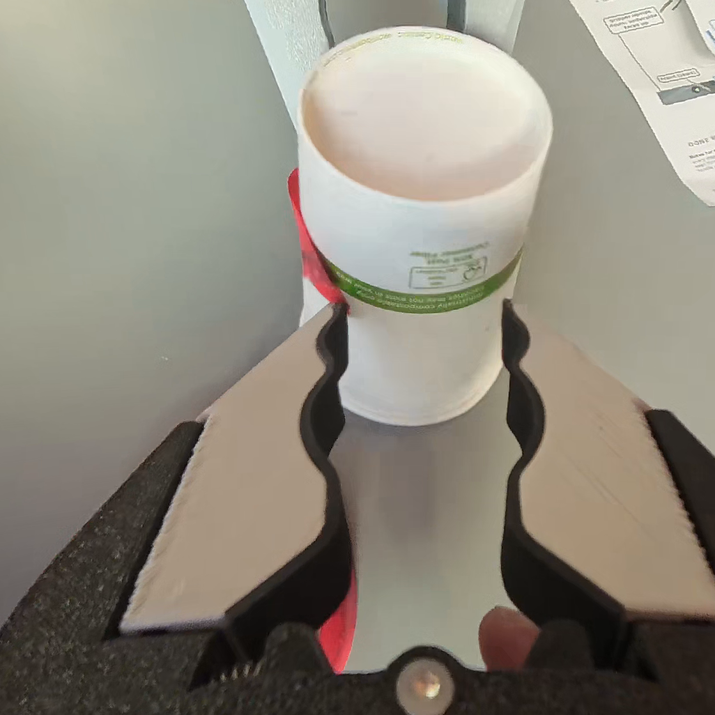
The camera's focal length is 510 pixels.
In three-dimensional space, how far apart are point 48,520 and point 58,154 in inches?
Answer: Around 7.4 inches
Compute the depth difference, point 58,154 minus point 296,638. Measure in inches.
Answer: Around 9.2 inches
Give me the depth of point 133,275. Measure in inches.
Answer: Around 10.2 inches
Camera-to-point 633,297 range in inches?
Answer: Around 8.5 inches
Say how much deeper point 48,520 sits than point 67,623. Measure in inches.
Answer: Around 6.1 inches
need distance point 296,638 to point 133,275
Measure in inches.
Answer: Around 9.1 inches
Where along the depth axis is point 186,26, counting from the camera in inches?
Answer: Around 12.6 inches
